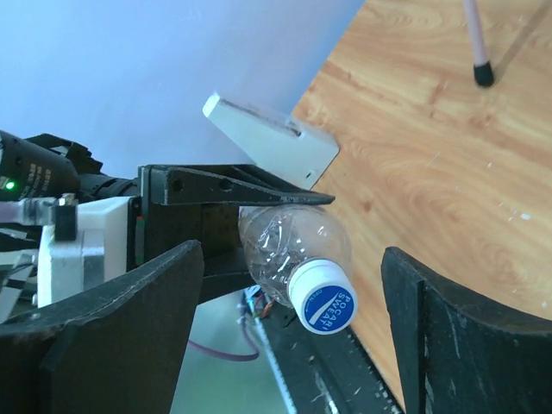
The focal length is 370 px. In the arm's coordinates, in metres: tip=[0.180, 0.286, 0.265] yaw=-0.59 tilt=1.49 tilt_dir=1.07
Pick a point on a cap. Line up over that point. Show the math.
Cap: pixel (323, 297)
Spot straight below the gripper: (536, 345)
Offset right in the picture ~ -0.014 m
Offset up in the picture ~ -0.009 m (measured in the arm's xy plane; from this camera angle, the point appears above the landing spot)
Picture right, in the arm's axes = (cos(yaw), sin(yaw)) = (cos(-0.59), sin(-0.59)) = (0.831, -0.556)
Picture up, in the arm's axes = (-sin(yaw), cos(yaw)) = (0.556, 0.831)
Move = offset right * picture right + offset up * picture up = -0.014 * (0.831, -0.556) + (-0.009) * (0.556, 0.831) = (-0.017, 0.000) m
Goal = tip + move = (0.180, 0.286) + (-0.017, 0.000) = (0.163, 0.286) m
Length of the move = sqrt((-0.017)**2 + 0.000**2) = 0.017 m
Lined up before the move (within 0.02 m)? 0.017 < 0.02, so yes
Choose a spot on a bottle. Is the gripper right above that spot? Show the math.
Bottle: pixel (295, 241)
Spot straight below the gripper: (536, 345)
Offset right in the picture ~ -0.037 m
Offset up in the picture ~ 0.030 m
Picture right, in the arm's axes = (cos(yaw), sin(yaw)) = (cos(-0.59), sin(-0.59)) = (0.831, -0.556)
Picture up, in the arm's axes = (-sin(yaw), cos(yaw)) = (0.556, 0.831)
Move = offset right * picture right + offset up * picture up = -0.037 * (0.831, -0.556) + 0.030 * (0.556, 0.831) = (-0.014, 0.046) m
Goal = tip + move = (0.180, 0.286) + (-0.014, 0.046) = (0.166, 0.332) m
Length of the move = sqrt((-0.014)**2 + 0.046**2) = 0.048 m
Lined up (within 0.02 m)? 0.048 >= 0.02, so no
